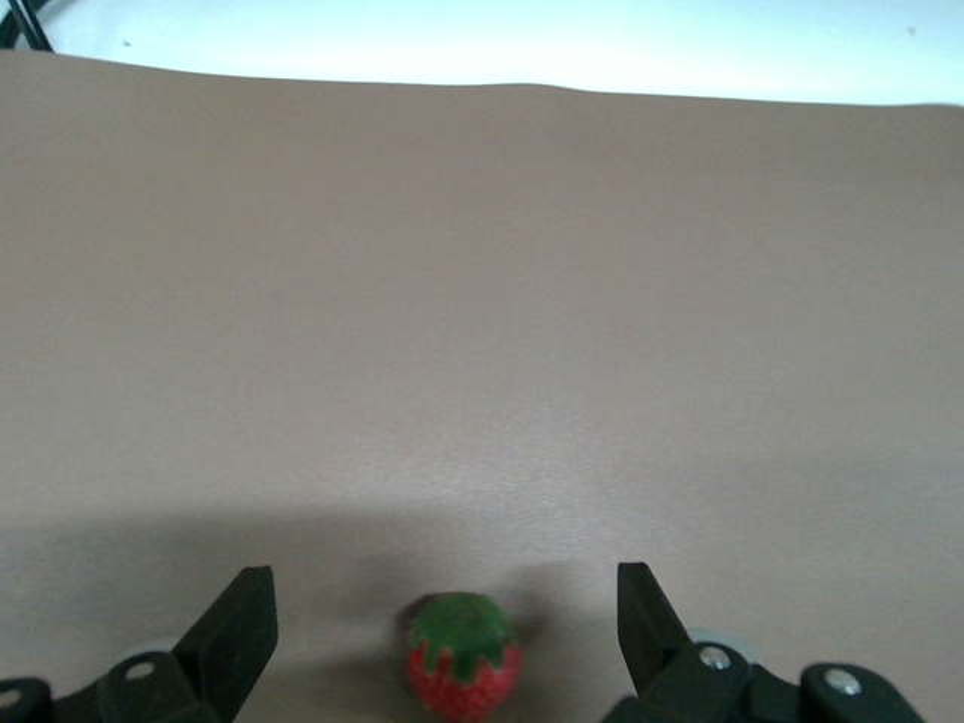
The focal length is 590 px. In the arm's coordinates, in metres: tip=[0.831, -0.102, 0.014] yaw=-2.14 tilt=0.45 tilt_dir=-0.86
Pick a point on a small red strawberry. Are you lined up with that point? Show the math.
Small red strawberry: at (463, 661)
Where the gripper would land: (443, 573)
Gap right in the image ≈ 0.004 m
Gap up in the image ≈ -0.021 m
Image right, in the arm's axes = (cos(yaw), sin(yaw)) = (cos(-2.14), sin(-2.14)) = (-0.539, -0.842)
Image up, in the arm's axes = (-sin(yaw), cos(yaw)) = (0.842, -0.539)
Move = gap right × image right + gap up × image up = 0.004 × (-0.539, -0.842) + (-0.021) × (0.842, -0.539) = (-0.020, 0.008) m
Goal = tip + move = (0.831, -0.102) + (-0.020, 0.008) = (0.811, -0.094) m
Length of the move = √((-0.020)² + 0.008²) = 0.022 m
Lined up (within 0.02 m)? 0.022 ≥ 0.02, so no
